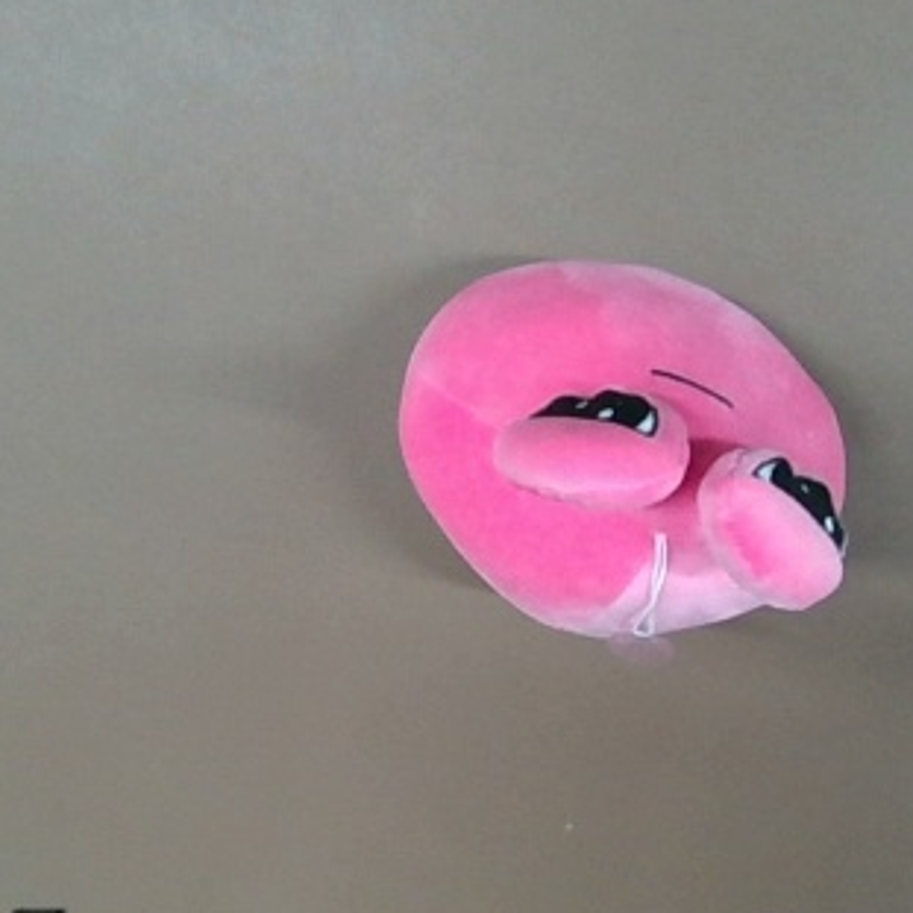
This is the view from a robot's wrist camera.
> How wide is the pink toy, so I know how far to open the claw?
Maybe 0.184 meters.
